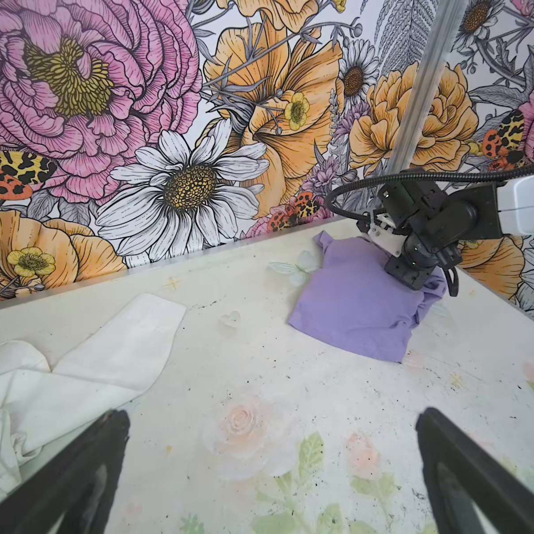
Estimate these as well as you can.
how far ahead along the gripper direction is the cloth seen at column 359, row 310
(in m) 0.355
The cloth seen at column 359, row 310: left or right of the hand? right
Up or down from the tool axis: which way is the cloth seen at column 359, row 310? down
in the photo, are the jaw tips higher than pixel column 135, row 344 no
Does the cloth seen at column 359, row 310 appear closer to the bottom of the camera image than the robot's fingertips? no
